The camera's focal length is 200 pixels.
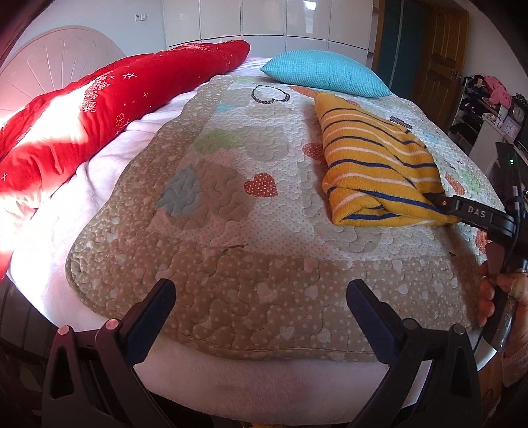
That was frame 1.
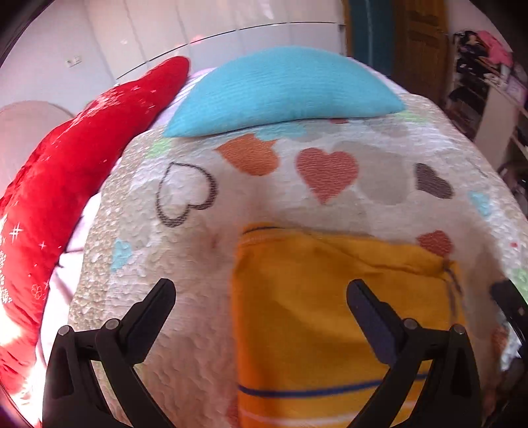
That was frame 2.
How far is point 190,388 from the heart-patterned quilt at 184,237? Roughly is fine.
Looks like 7 inches.

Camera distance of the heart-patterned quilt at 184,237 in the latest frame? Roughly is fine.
The heart-patterned quilt at 184,237 in the latest frame sits about 10 inches away.

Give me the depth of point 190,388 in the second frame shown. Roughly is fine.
About 6 inches.

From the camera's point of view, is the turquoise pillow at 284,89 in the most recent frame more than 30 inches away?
No

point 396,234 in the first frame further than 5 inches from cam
Yes

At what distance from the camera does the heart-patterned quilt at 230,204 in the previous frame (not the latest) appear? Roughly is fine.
Estimated at 9 inches.

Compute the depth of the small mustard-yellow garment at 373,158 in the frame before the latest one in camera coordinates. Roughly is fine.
8 inches from the camera.

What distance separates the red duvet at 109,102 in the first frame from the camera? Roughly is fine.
That's 12 inches.

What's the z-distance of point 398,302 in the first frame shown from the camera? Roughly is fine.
Point 398,302 in the first frame shown sits about 6 inches away.

